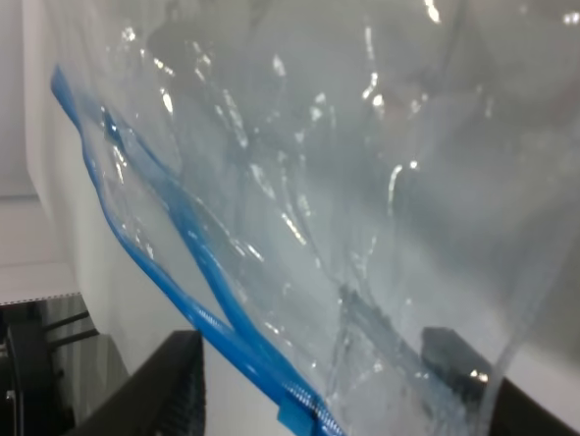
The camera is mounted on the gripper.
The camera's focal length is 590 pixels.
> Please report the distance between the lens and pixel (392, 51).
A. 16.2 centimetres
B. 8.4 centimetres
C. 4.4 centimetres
A
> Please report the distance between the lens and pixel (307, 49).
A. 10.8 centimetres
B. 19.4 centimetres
B
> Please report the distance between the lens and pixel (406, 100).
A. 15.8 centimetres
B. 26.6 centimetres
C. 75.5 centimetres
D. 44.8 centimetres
A
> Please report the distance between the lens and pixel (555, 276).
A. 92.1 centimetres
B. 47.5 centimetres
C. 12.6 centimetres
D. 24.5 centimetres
C
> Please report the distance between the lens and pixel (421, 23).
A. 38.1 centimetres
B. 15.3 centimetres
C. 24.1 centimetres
B
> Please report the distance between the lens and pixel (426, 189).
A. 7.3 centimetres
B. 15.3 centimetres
B
